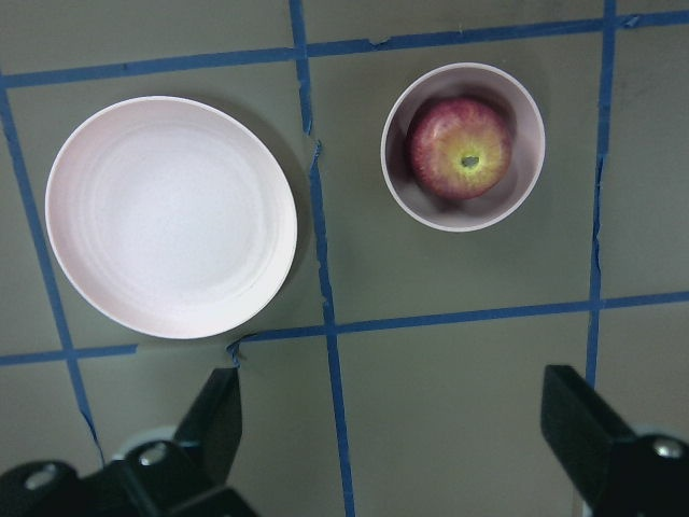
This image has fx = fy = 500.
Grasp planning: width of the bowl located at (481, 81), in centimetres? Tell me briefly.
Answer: The bowl located at (481, 81) measures 12.0 cm across.
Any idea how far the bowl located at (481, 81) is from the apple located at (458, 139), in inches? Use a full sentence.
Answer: Taking depth into account, the bowl located at (481, 81) and the apple located at (458, 139) are 2.3 in apart.
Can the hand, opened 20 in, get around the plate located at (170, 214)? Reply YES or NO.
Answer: YES
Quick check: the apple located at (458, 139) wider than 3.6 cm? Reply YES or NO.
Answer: YES
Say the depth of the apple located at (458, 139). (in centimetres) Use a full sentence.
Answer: In this image, the depth of the apple located at (458, 139) is roughly 34.9 cm.
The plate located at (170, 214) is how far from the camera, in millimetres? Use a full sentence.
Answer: The distance from the camera to the plate located at (170, 214) is 420 mm.
